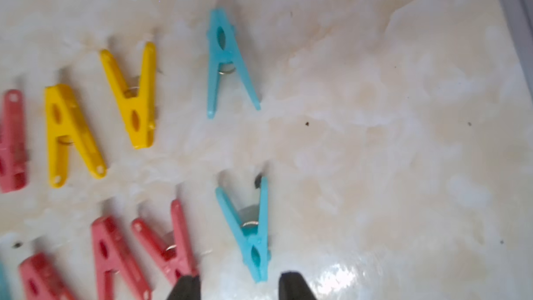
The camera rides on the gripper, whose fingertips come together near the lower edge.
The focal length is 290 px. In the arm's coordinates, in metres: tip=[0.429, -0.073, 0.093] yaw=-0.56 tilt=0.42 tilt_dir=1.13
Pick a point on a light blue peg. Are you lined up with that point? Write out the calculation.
Light blue peg: pixel (247, 231)
Going straight down, the gripper lands at: (243, 217)
Offset right in the picture ≈ 0.003 m
Offset up in the picture ≈ -0.006 m
Picture right, in the arm's axes = (cos(yaw), sin(yaw)) = (cos(-0.56), sin(-0.56)) = (0.847, -0.531)
Picture up, in the arm's axes = (-sin(yaw), cos(yaw)) = (0.531, 0.847)
Move = offset right · picture right + offset up · picture up = 0.003 · (0.847, -0.531) + (-0.006) · (0.531, 0.847) = (-0.001, -0.007) m
Goal = tip + move = (0.429, -0.073) + (-0.001, -0.007) = (0.428, -0.080) m
Length of the move = √((-0.001)² + (-0.007)²) = 0.007 m
Lined up (within 0.02 m)? 0.007 < 0.02, so yes
